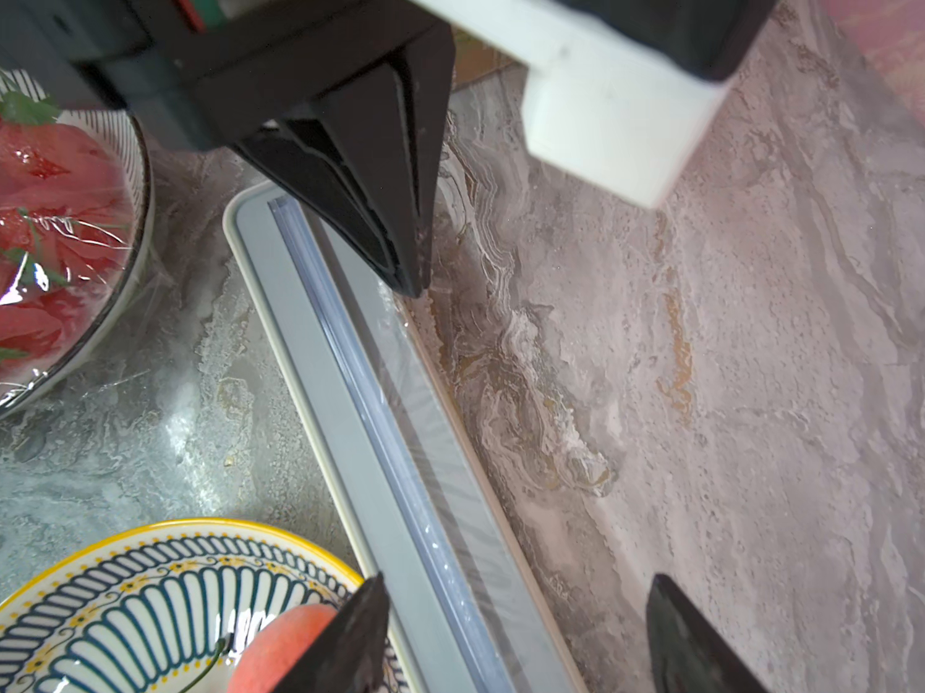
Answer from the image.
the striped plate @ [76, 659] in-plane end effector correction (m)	left: 0.189 and down: 0.099
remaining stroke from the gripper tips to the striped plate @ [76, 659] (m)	0.043
